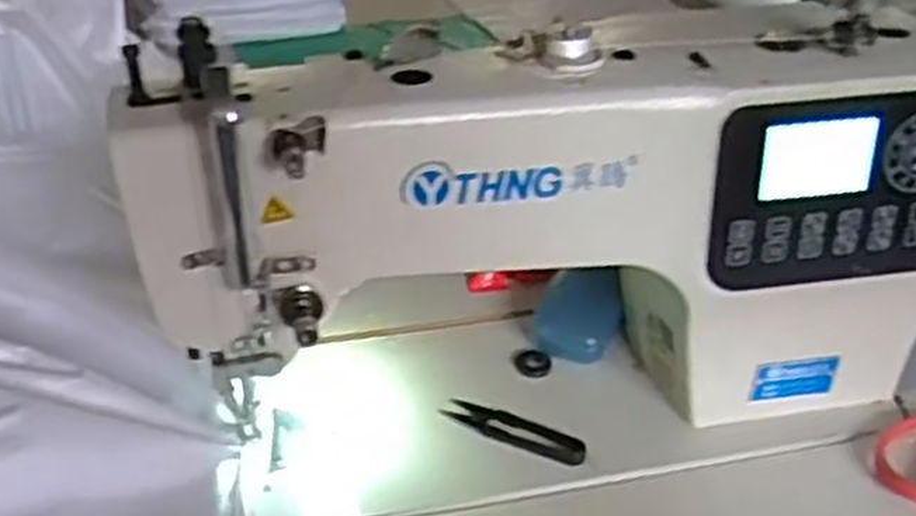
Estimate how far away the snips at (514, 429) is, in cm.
64.1
